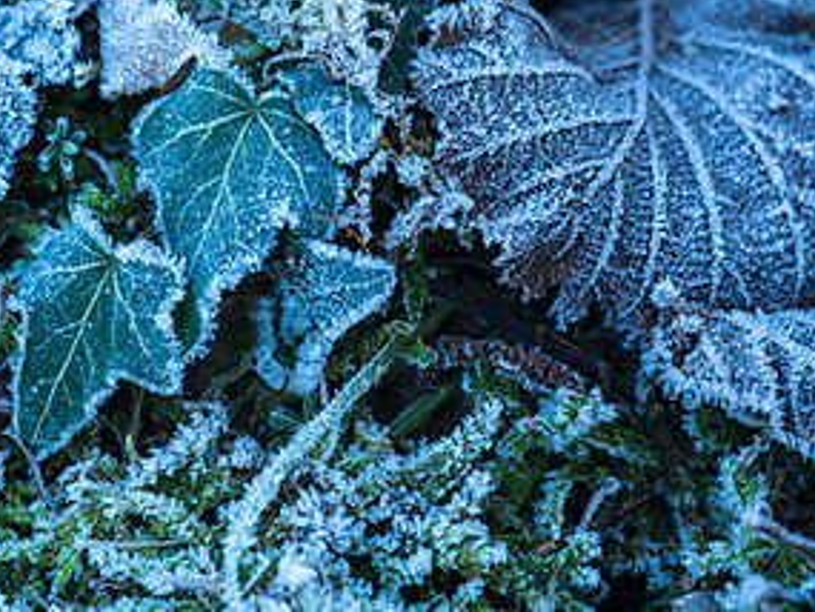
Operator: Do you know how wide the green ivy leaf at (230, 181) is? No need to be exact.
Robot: 3 centimetres
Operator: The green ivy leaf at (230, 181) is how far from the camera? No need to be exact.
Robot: 25 centimetres
